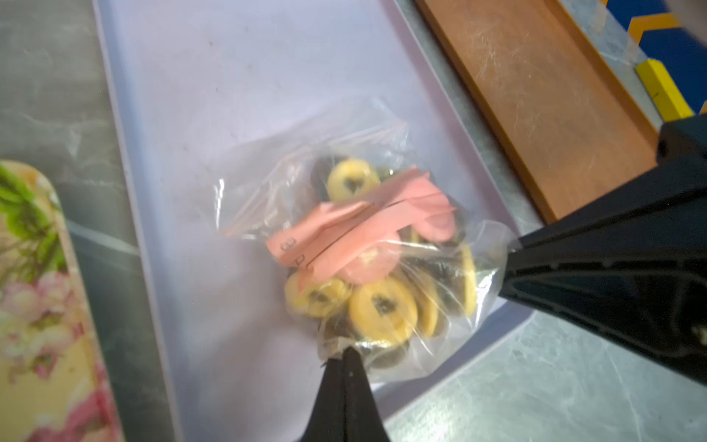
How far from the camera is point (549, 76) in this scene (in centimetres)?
27.0

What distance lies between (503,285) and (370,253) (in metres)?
0.070

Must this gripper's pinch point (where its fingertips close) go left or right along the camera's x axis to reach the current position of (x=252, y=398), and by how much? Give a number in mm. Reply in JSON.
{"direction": "left", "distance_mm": 44}

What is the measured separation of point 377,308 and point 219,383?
0.270 feet

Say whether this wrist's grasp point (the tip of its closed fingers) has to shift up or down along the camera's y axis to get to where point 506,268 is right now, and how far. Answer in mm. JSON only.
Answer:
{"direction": "up", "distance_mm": 28}

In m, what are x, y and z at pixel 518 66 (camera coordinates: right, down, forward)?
(0.182, -0.149, 0.261)

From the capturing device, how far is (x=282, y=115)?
0.166m

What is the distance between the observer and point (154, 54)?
6.25 inches

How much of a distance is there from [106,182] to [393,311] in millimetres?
158

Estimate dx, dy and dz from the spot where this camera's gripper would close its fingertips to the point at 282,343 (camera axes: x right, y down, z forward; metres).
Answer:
(-0.032, 0.010, 0.031)

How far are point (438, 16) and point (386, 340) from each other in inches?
11.53

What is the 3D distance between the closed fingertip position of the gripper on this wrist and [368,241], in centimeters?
4.3

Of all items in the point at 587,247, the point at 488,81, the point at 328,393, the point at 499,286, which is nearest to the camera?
the point at 328,393

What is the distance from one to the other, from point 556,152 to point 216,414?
317 millimetres

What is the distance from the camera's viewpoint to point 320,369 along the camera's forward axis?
12.7cm

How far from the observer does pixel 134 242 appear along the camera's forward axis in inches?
4.94

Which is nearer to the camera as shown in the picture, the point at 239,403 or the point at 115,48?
the point at 239,403

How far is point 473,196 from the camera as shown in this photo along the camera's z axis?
0.622 feet

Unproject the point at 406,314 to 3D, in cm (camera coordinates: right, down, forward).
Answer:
(2.4, 3.6, 9.8)

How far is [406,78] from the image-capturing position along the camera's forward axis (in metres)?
0.210

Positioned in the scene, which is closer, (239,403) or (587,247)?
(587,247)

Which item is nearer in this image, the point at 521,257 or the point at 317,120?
the point at 521,257

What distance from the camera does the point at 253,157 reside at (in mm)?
152

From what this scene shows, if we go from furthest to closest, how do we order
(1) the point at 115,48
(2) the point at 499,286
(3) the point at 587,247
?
(1) the point at 115,48
(2) the point at 499,286
(3) the point at 587,247

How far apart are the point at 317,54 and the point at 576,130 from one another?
267 mm

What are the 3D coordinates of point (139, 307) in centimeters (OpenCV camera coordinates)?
(-9.8, 4.0, 11.8)

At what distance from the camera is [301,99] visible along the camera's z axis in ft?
0.573
